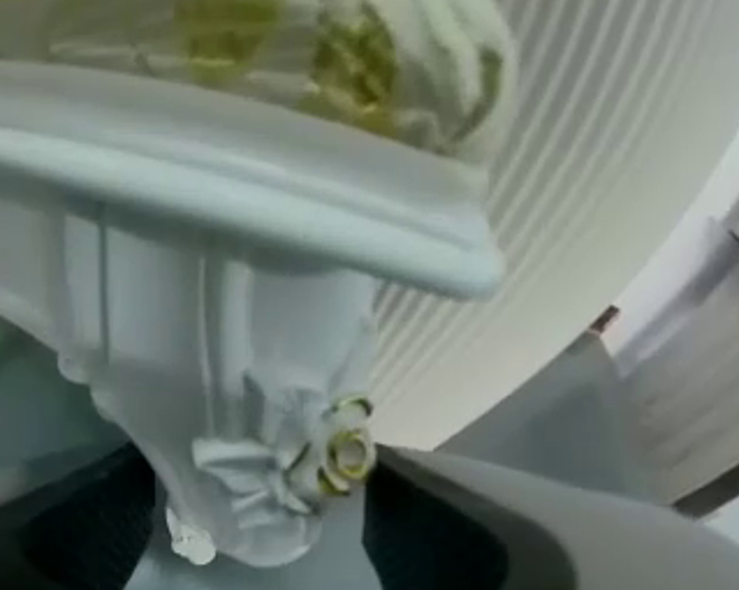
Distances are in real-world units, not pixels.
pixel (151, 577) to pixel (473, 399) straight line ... 14 inches
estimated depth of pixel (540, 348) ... 12 inches
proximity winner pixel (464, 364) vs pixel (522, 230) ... pixel (522, 230)
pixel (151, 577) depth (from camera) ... 9 inches
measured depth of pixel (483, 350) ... 12 inches
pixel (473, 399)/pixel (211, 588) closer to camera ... pixel (211, 588)
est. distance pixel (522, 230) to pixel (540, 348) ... 5 inches
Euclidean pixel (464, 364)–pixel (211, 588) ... 12 inches
